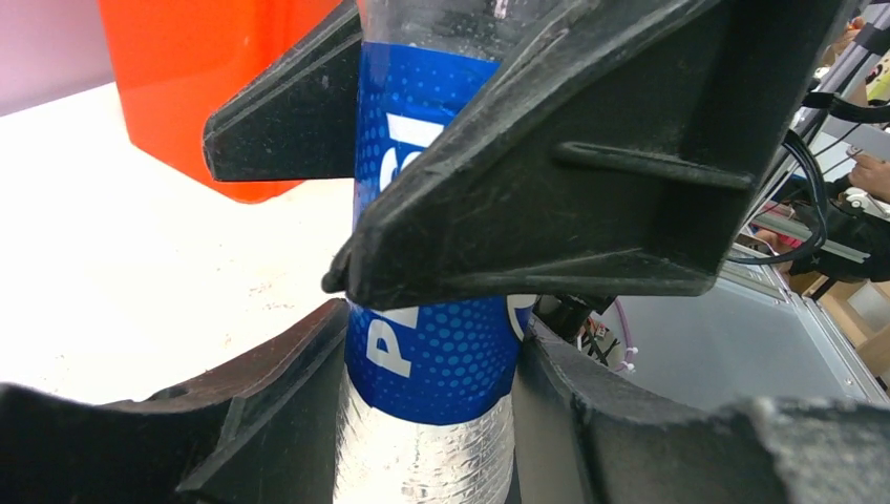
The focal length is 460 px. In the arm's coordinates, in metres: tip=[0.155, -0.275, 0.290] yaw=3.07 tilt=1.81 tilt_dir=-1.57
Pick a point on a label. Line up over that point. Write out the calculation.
Label: pixel (436, 356)
Spot straight below the gripper: below the picture
Error right in the picture ≈ -0.004 m
Error up in the picture ≈ -0.044 m (as if seen from straight overhead; perspective puts the point's pixel above the landing spot)
Picture right, in the arm's axes = (cos(yaw), sin(yaw)) = (cos(3.07), sin(3.07)) = (-0.997, 0.072)
Picture up, in the arm's axes = (-sin(yaw), cos(yaw)) = (-0.072, -0.997)
Move = error right × picture right + error up × picture up = -0.004 × (-0.997, 0.072) + (-0.044) × (-0.072, -0.997) = (0.007, 0.044) m
Target = tip + move = (0.155, -0.275) + (0.007, 0.044) = (0.162, -0.231) m
Distance to move = √(0.007² + 0.044²) = 0.045 m
Already lined up (within 0.02 m)? 0.045 ≥ 0.02, so no
